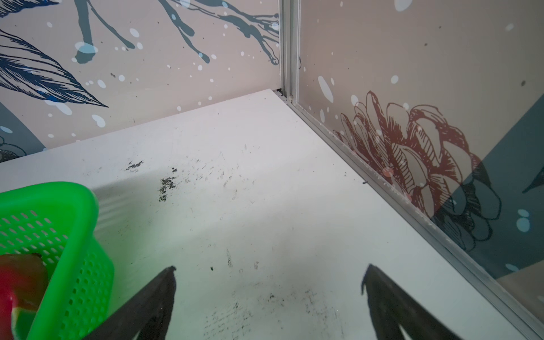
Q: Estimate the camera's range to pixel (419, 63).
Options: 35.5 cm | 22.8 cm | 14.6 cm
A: 22.8 cm
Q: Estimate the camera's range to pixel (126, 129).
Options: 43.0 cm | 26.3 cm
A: 43.0 cm
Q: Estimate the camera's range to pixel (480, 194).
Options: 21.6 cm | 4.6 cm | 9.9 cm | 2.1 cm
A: 21.6 cm
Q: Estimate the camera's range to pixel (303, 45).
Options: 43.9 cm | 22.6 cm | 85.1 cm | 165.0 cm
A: 43.9 cm
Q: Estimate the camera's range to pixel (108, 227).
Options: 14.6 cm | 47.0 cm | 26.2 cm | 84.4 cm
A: 26.2 cm
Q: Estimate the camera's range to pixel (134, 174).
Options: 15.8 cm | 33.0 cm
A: 33.0 cm
